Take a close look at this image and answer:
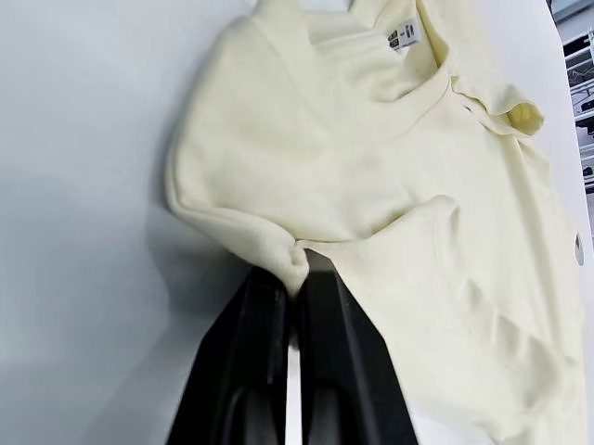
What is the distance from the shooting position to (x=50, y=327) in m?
0.066

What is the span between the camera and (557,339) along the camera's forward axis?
22.7 cm

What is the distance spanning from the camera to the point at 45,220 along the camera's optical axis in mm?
67

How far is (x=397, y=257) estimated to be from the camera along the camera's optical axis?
0.407 ft

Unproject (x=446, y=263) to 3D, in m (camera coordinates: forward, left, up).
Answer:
(0.154, -0.082, -0.014)

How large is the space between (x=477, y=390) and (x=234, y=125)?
18.8cm

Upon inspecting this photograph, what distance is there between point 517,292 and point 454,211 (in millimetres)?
94

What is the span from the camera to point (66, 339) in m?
0.068

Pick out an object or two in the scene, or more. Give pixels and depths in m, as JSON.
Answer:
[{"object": "fabric", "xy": [290, 262], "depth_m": 0.073}, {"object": "neck label", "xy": [404, 35], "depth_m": 0.157}]

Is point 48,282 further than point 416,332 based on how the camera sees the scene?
No

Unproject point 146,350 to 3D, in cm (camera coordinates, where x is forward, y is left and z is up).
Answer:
(7.7, 4.1, -3.1)

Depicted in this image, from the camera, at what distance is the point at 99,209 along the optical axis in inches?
2.87

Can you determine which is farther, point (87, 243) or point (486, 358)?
point (486, 358)

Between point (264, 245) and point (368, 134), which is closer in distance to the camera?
point (264, 245)

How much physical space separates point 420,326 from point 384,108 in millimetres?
108

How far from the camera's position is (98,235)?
73 millimetres

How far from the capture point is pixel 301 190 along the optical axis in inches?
3.91

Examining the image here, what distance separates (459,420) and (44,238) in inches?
7.73
